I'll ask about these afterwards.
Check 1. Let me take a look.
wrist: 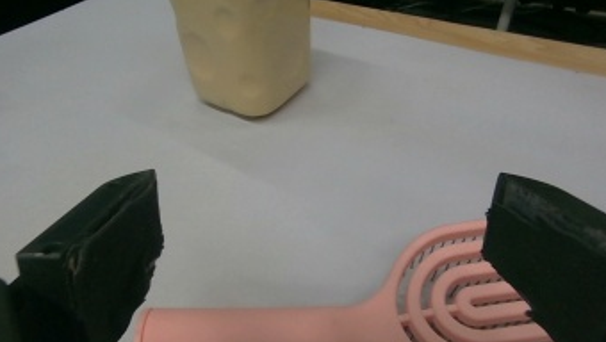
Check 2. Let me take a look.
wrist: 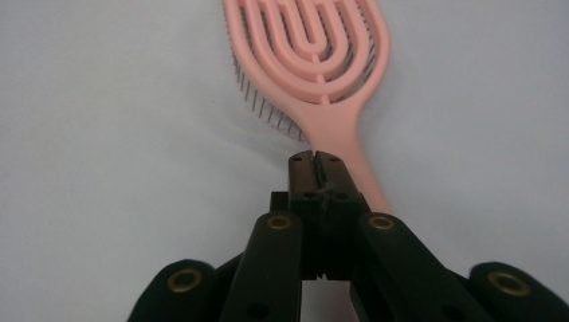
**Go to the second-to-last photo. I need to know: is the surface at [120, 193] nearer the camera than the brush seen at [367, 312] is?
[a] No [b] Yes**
[b]

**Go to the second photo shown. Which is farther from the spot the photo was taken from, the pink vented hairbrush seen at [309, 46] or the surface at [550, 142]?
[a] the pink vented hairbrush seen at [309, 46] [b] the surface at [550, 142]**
[b]

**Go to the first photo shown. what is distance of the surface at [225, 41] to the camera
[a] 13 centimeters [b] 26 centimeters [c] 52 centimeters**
[b]

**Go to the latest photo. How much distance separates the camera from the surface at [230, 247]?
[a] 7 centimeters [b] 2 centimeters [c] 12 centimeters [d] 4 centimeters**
[c]

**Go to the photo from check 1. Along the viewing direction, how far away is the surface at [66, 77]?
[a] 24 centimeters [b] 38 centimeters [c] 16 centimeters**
[b]

